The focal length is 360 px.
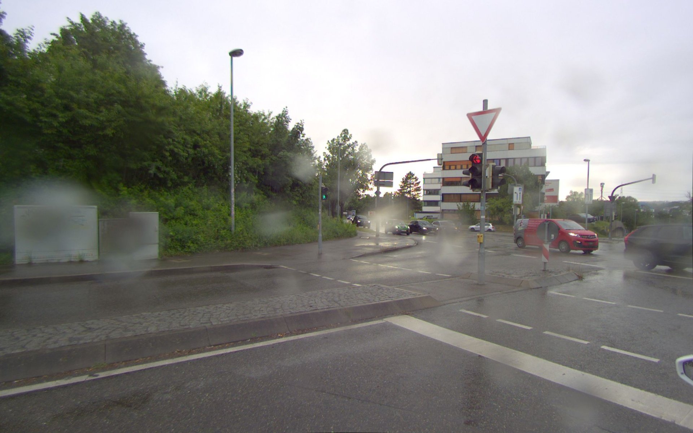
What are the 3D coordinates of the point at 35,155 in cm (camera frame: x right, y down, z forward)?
(-1075, -211, 1220)

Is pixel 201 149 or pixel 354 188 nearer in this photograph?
pixel 201 149

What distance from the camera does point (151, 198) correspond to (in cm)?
1441

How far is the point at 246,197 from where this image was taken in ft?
63.8

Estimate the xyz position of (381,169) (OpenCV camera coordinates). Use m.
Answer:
(2.66, -4.01, 29.51)

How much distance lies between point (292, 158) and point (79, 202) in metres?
13.6

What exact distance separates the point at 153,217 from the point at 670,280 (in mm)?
15136

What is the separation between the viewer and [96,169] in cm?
1369

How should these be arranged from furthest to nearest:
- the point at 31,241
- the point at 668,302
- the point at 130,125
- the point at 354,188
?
1. the point at 354,188
2. the point at 130,125
3. the point at 31,241
4. the point at 668,302

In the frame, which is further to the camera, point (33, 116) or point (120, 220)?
point (33, 116)

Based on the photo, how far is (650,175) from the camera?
3502 centimetres

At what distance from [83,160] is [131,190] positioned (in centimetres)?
179

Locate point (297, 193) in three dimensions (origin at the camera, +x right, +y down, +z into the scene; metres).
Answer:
(-3.80, -1.81, 26.24)

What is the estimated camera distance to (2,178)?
11867 mm

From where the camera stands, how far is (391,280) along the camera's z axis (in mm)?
8466

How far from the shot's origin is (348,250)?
50.1ft

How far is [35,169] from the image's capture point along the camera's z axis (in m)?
12.5

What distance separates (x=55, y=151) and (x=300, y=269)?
9.85 m

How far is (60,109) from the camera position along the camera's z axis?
490 inches

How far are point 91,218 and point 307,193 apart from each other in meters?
22.4

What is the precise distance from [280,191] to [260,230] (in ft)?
25.5

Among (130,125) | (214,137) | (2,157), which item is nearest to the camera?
(2,157)

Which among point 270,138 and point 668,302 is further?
point 270,138
